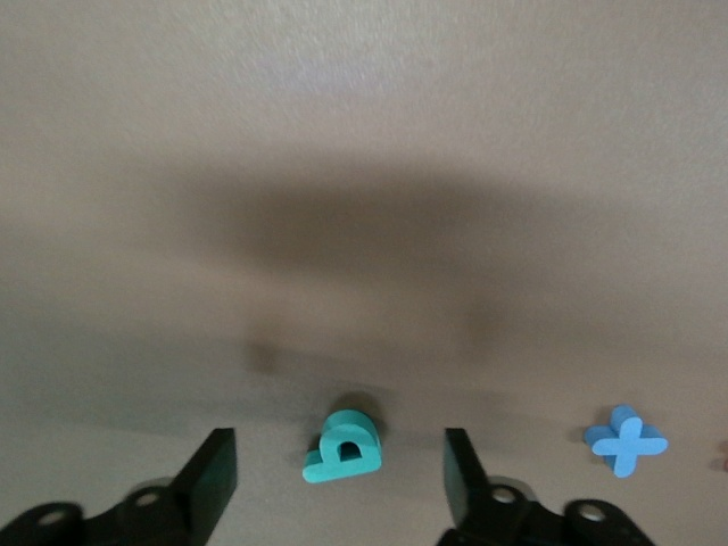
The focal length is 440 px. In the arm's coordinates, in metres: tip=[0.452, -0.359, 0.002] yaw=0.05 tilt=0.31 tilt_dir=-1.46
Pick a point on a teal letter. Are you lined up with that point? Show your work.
Teal letter: at (342, 446)
Where the gripper would land: (339, 444)
Gap right in the image ≈ 0.001 m
Gap up in the image ≈ -0.007 m
Image right, in the arm's axes = (cos(yaw), sin(yaw)) = (cos(0.05), sin(0.05)) = (0.999, 0.050)
Image up, in the arm's axes = (-sin(yaw), cos(yaw)) = (-0.050, 0.999)
Move = gap right · image right + gap up · image up = 0.001 · (0.999, 0.050) + (-0.007) · (-0.050, 0.999) = (0.001, -0.007) m
Target = tip + move = (0.452, -0.359) + (0.001, -0.007) = (0.453, -0.366) m
Distance to move = √(0.001² + (-0.007)²) = 0.007 m
Lined up (within 0.02 m)? 0.007 < 0.02, so yes
